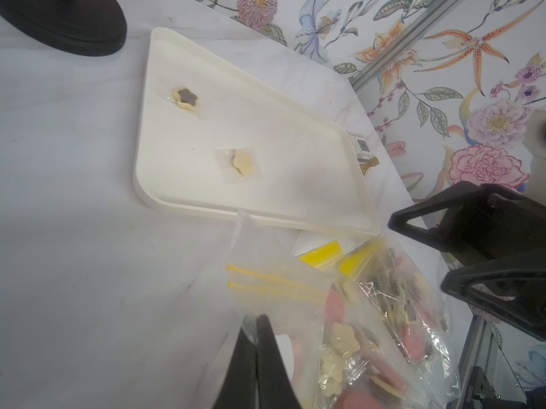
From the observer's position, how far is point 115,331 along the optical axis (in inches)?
5.94

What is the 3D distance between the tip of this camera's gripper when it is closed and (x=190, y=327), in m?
0.11

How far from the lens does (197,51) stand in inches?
11.63

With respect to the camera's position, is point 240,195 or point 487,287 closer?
point 487,287

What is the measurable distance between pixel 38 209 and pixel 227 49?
0.35 metres

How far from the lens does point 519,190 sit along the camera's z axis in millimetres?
583

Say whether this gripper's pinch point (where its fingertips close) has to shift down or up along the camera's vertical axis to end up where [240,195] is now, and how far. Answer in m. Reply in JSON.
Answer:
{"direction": "up", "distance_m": 0.059}

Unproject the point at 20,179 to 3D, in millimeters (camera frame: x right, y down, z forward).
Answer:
(-176, -16, 147)

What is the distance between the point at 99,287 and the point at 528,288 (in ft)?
0.91

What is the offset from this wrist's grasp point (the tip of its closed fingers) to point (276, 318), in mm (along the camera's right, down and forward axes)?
(8, 5, 21)

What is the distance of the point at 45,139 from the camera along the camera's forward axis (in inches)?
6.47

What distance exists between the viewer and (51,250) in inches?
5.68

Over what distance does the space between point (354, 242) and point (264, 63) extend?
0.35 m

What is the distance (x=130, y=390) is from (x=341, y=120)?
58.7 centimetres

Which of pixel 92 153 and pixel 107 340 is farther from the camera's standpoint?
pixel 92 153

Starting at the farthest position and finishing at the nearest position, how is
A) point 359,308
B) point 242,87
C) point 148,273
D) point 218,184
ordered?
point 242,87, point 359,308, point 218,184, point 148,273

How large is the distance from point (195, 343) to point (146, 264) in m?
0.07

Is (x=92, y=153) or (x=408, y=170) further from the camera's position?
(x=408, y=170)

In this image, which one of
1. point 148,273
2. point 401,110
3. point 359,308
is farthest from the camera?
point 401,110

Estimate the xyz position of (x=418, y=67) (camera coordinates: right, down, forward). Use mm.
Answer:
(426, -378, 698)

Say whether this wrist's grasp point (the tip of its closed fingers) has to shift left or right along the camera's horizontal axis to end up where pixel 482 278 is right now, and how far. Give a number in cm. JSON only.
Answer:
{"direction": "right", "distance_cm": 13.5}

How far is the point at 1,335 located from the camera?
119mm

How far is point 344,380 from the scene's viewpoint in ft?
0.74

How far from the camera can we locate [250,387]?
0.205 feet

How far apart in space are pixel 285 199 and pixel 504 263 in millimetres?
205

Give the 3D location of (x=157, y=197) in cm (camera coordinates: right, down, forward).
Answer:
(-9.5, -0.5, 18.3)

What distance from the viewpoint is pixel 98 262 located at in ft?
0.52
